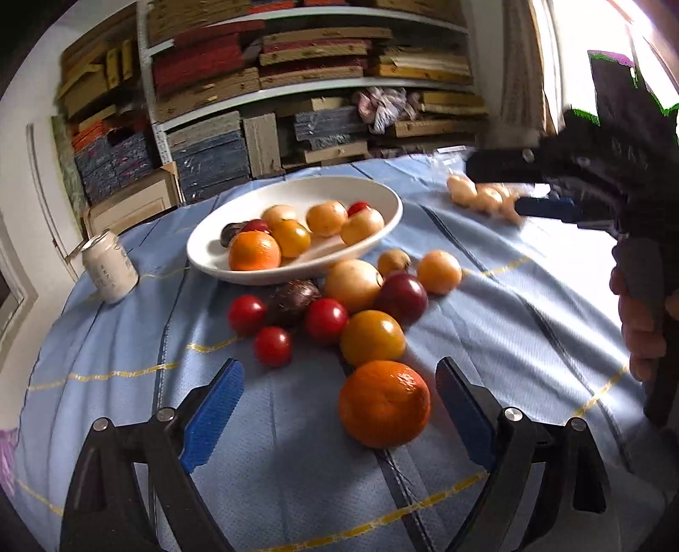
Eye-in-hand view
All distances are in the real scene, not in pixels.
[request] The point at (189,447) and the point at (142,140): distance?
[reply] about 158.0cm
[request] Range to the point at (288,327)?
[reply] about 18.1cm
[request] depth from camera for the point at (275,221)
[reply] about 27.3cm
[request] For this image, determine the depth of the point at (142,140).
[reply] about 92.2cm
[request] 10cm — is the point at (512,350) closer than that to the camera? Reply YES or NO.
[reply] NO
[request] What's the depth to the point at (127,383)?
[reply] about 16.3cm
